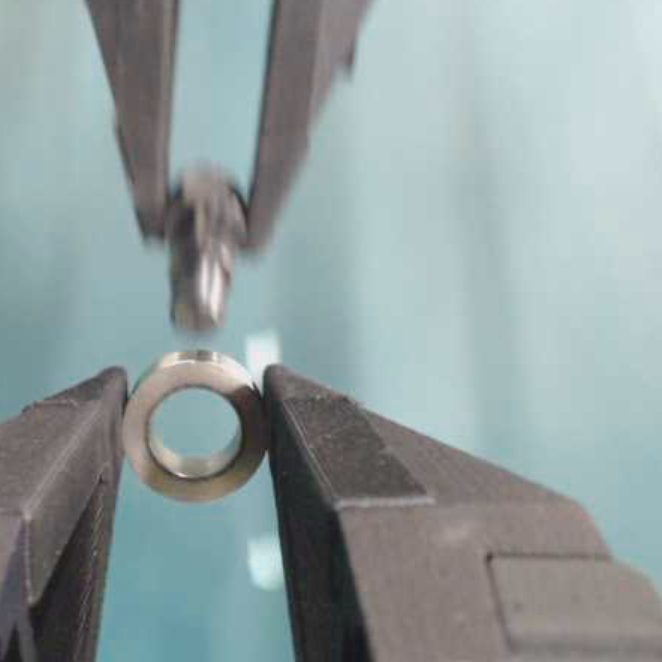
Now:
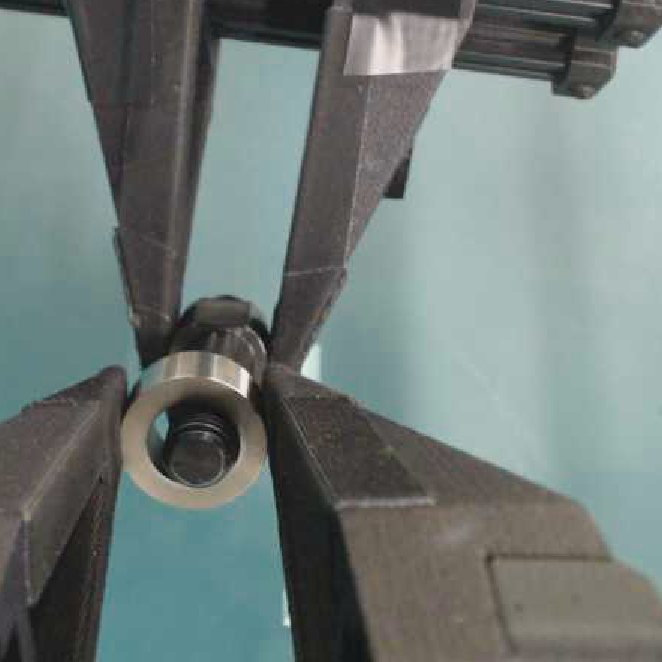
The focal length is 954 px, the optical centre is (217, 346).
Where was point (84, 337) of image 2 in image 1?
[74, 345]
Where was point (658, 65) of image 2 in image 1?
[582, 100]
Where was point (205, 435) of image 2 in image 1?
moved
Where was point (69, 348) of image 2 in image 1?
[61, 354]
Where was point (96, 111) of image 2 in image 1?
moved
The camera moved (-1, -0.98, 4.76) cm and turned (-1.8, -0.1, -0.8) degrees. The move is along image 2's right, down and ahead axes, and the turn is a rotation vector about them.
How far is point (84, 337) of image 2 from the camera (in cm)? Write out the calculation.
Same point in image 1: (74, 345)
Lens distortion: small
Without the rotation = (74, 345) rotated by (1.8, 0.1, 0.8) degrees = (76, 313)
Parallax in y = 313 - 337 = -24 px
Pixels from centre = 313 - 346 = -33 px
Depth = (focal length * move down - pixels from centre * move ahead) / parallax = (954 * (-0.98) - (-33) * 4.76) / (-24) = (-934.92 - (-157.08)) / (-24) = -777.84 / (-24) = 32.4 cm
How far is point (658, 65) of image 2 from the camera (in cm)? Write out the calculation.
Same point in image 1: (582, 100)
Lens distortion: small
Without the rotation = (582, 100) rotated by (1.8, 0.1, 0.8) degrees = (591, 73)
Parallax in x = 591 - 658 = -67 px
Pixels from centre = 591 - 217 = 374 px
Depth = (focal length * move right - pixels from centre * move ahead) / parallax = (954 * (-1) - 374 * 4.76) / (-67) = (-954 - 1780.24) / (-67) = -2734.24 / (-67) = 40.8 cm
